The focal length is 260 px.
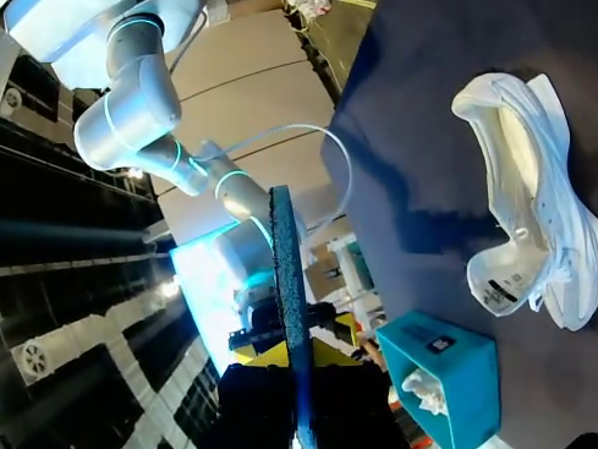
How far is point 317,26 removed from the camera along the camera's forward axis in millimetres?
1930

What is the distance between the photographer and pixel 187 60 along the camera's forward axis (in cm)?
206.7

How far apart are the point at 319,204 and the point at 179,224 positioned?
3.992 feet

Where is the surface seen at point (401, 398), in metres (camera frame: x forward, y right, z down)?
(0.653, 0.334, 0.561)

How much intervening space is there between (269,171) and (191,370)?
20.724ft

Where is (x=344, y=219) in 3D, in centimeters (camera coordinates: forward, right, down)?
(220.5, 38.9, -4.4)

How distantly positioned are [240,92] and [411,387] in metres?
2.49

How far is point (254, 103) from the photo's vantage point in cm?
218.9

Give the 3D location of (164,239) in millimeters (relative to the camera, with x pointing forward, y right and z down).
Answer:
(6464, -3719, 362)

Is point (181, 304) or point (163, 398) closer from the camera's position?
point (163, 398)

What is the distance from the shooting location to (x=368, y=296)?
192.8 cm

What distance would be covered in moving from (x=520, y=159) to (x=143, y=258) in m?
6.90

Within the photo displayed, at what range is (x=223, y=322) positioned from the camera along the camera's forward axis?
5.415ft

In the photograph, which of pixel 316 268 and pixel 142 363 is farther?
pixel 142 363

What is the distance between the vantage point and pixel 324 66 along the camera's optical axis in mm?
2242

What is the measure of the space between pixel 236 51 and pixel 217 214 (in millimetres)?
1677

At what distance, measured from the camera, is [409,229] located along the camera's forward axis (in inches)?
22.98

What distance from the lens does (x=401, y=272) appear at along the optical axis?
71.3 cm

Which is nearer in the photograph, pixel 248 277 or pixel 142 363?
pixel 248 277

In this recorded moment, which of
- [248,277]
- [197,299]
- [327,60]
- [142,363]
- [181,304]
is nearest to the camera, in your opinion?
[248,277]

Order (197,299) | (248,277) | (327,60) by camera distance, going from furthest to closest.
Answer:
(327,60) → (197,299) → (248,277)

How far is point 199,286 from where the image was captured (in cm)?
169.9

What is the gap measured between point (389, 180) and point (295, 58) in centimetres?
232.2
